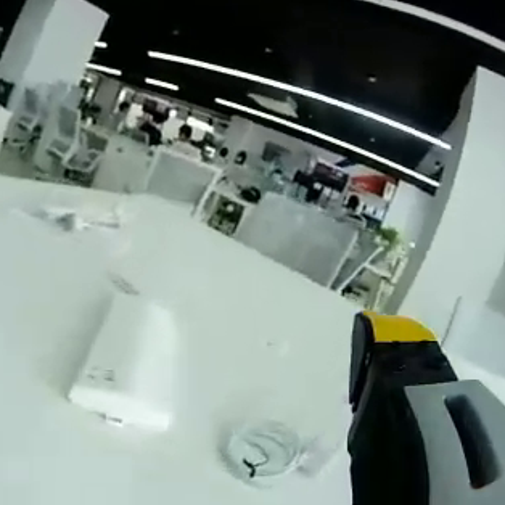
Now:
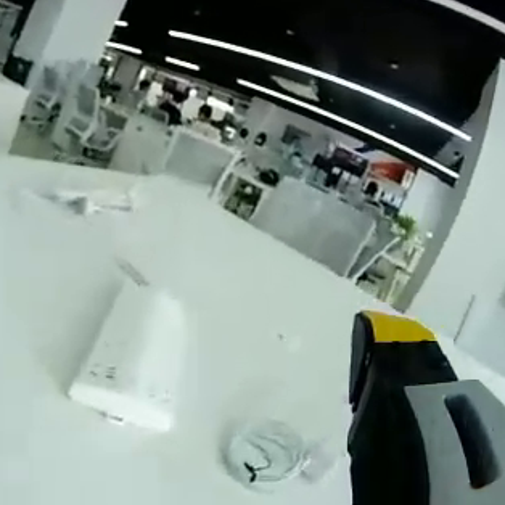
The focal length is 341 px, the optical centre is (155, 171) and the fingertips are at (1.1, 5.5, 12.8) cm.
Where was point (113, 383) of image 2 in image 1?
[112, 385]
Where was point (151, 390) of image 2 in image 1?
[149, 392]
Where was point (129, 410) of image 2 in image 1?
[128, 411]
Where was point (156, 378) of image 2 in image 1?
[152, 382]
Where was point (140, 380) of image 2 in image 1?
[137, 383]
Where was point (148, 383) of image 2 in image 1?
[145, 386]
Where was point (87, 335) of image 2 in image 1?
[81, 346]
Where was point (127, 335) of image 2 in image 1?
[122, 342]
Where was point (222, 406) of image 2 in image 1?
[216, 409]
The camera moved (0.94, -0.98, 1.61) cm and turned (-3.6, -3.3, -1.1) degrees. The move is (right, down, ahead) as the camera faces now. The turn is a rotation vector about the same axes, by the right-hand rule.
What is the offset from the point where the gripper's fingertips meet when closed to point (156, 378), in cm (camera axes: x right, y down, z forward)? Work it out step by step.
Match in image 1: (152, 382)
Lens distortion: significant, but it mostly cancels in the depth
Without the rotation = (152, 382) rotated by (3.6, 3.3, 1.1) degrees = (168, 354)
Disparity in y = 354 − 378 = -24 px
Pixels from centre = 354 − 171 = 183 px
Depth = (focal length × move down − pixels from centre × move ahead) / disparity = (341 × (-0.98) − 183 × 1.61) / (-24) = (-334.18 − 294.63) / (-24) = -628.81 / (-24) = 26.2 cm
Right of the camera ≈ 0.1 cm
Down from the camera ≈ 18.3 cm
From the fingertips = (right, down, depth) − fingertips = (0.1, 18.3, 26.2) − (1.1, 5.5, 12.8) = (-1.0, 12.8, 13.4) cm
If I closed now, would that point be between the fingertips? no
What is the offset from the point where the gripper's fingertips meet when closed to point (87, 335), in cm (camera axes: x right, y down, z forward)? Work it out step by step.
Match in image 1: (81, 346)
Lens distortion: too large to triangulate
Estimated depth ≈ 33.2 cm
Right of the camera ≈ -7.3 cm
Down from the camera ≈ 17.6 cm
From the fingertips = (right, down, depth) − fingertips = (-7.3, 17.6, 33.2) − (1.1, 5.5, 12.8) = (-8.4, 12.1, 20.4) cm
If I closed now, would that point be between the fingertips? no
